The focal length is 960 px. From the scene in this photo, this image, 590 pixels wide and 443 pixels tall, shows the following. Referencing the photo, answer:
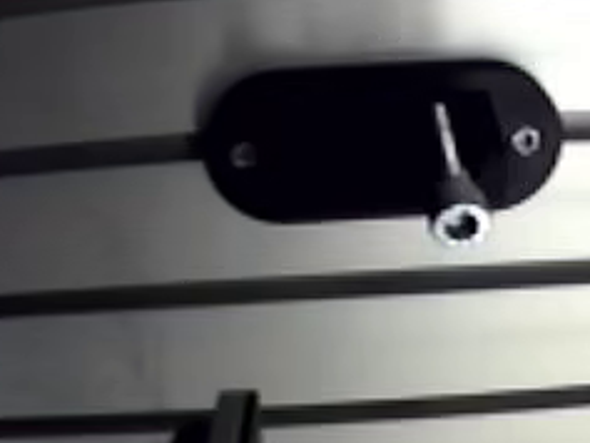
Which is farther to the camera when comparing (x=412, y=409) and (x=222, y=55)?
(x=412, y=409)

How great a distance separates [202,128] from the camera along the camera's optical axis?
11.08 inches

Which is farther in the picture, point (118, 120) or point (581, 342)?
point (581, 342)

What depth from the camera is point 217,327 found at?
0.31 metres

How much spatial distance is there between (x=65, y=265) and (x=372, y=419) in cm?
11.7

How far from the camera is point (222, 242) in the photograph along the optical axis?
298mm

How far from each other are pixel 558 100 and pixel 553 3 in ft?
0.10

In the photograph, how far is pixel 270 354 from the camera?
1.035ft

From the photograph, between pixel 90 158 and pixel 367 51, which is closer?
pixel 367 51

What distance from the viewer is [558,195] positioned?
0.952 feet

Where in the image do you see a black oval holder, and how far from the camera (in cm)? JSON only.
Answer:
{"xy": [322, 143], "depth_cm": 27.0}

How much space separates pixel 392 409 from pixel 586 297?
7.8 centimetres

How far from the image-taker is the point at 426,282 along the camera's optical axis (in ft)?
1.01

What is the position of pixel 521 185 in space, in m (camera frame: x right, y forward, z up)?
(0.067, 0.277, 0.011)

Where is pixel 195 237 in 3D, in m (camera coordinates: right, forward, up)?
(-0.031, 0.298, -0.005)

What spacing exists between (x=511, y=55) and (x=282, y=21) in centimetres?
6.7

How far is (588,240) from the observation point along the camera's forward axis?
296 mm

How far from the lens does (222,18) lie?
269 millimetres
